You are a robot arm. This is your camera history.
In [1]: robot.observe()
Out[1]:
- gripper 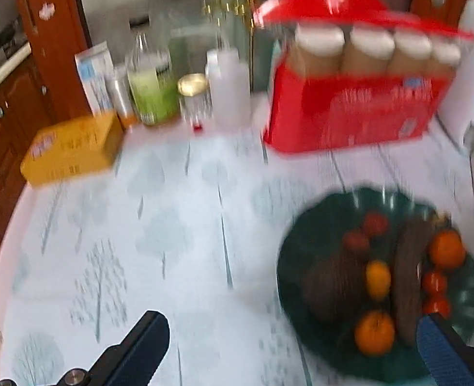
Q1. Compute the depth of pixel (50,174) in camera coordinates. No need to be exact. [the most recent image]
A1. ~437 millimeters.

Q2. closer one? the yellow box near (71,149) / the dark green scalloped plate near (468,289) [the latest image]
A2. The dark green scalloped plate.

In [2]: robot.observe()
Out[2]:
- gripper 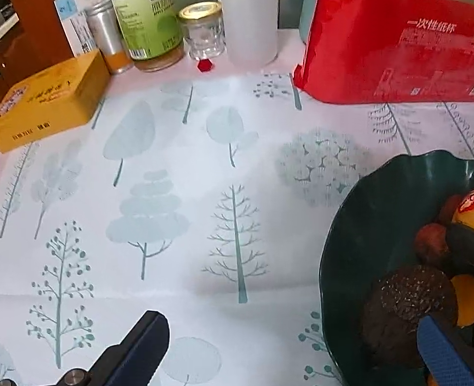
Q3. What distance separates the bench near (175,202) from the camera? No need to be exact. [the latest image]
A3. ~246 millimeters.

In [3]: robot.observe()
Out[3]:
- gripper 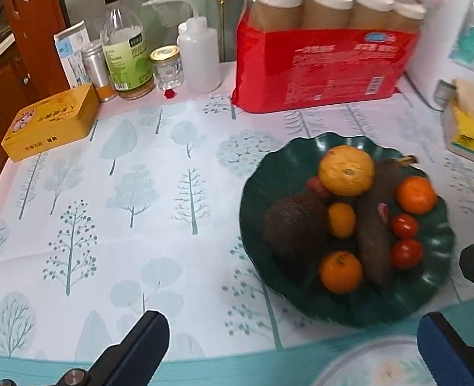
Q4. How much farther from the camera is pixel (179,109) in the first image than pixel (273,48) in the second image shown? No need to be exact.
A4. 165 millimeters.

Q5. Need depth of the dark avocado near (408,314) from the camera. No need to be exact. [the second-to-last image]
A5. ~123 millimeters.

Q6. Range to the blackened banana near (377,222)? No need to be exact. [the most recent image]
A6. ~266 millimeters.

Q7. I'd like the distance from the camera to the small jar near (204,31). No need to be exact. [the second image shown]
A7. ~325 millimeters.

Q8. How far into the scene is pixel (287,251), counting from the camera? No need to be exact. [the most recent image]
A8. ~258 millimeters.

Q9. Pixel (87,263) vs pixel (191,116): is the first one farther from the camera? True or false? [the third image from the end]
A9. False.

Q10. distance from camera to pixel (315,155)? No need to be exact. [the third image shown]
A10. ~357 millimeters.

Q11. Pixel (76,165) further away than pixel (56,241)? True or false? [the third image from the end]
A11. True.

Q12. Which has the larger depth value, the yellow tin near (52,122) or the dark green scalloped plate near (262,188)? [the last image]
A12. The yellow tin.

